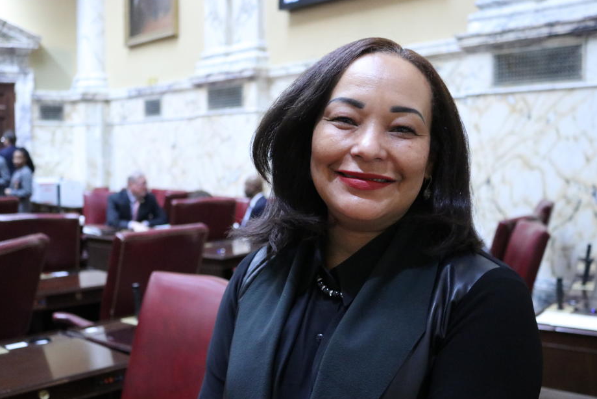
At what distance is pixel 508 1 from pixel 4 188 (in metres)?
6.14

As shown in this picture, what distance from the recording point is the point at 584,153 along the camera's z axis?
465cm

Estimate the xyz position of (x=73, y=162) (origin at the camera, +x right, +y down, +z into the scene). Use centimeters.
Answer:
(-396, -66, 1098)

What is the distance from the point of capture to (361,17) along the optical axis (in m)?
6.82

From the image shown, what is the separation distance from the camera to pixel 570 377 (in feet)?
7.38

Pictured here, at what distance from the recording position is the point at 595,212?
15.2 feet

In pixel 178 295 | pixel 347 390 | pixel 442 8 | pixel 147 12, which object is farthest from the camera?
pixel 147 12

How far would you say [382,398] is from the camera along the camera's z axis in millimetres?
1051

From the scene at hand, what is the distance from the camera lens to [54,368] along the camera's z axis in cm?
198

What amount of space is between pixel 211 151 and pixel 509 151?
439 centimetres

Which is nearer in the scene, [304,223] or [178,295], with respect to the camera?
[304,223]

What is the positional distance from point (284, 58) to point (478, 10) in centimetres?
274

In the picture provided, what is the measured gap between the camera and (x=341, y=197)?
1.22m

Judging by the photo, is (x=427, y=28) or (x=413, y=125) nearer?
(x=413, y=125)

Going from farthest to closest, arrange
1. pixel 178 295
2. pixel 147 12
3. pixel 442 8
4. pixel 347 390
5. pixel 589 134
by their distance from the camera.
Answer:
pixel 147 12
pixel 442 8
pixel 589 134
pixel 178 295
pixel 347 390

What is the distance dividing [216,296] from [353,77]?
0.95 m

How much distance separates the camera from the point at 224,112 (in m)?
8.09

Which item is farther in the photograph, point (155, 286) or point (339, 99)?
point (155, 286)

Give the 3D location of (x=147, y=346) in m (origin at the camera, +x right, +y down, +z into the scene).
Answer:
(-0.47, 0.46, 1.95)

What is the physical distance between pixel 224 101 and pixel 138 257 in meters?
5.33

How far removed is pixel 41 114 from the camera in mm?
10884

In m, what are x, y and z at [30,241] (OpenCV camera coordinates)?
(-1.10, 0.17, 2.55)

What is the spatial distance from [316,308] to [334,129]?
14.2 inches
